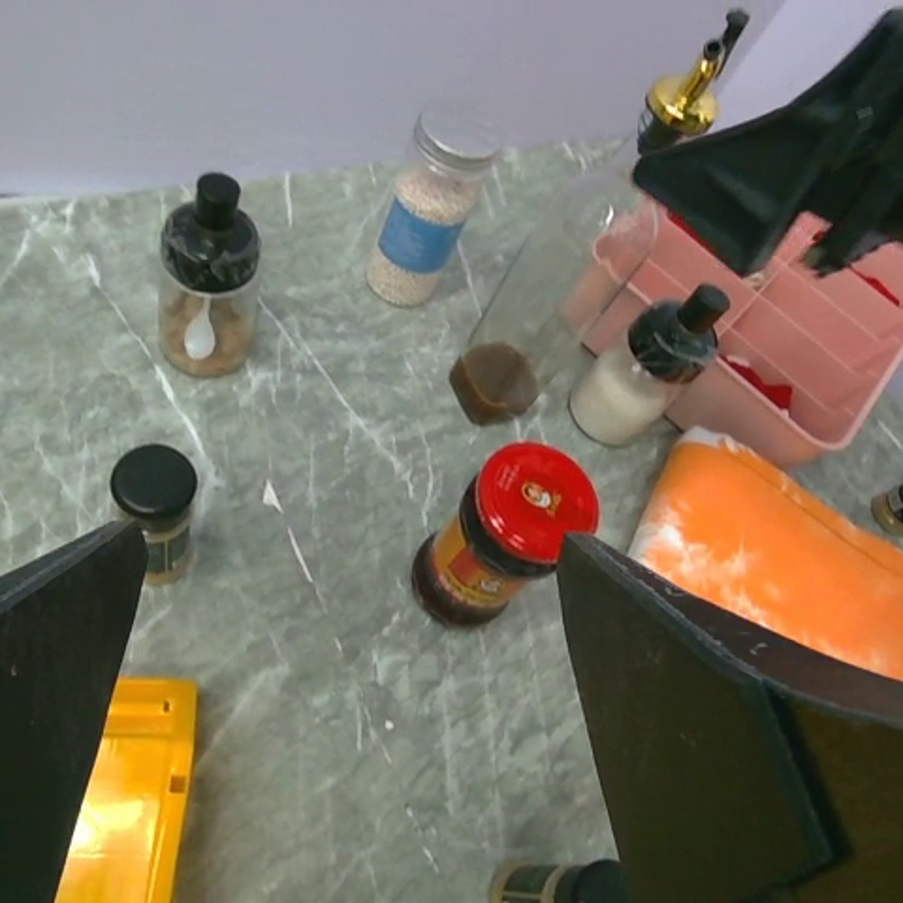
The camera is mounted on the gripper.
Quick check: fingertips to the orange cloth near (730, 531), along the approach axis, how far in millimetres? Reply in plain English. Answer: Approximately 207 mm.
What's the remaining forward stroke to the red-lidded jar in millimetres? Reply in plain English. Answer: The red-lidded jar: 140 mm.
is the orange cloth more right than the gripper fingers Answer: yes
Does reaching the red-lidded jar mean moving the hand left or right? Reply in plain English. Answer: Easy: right.
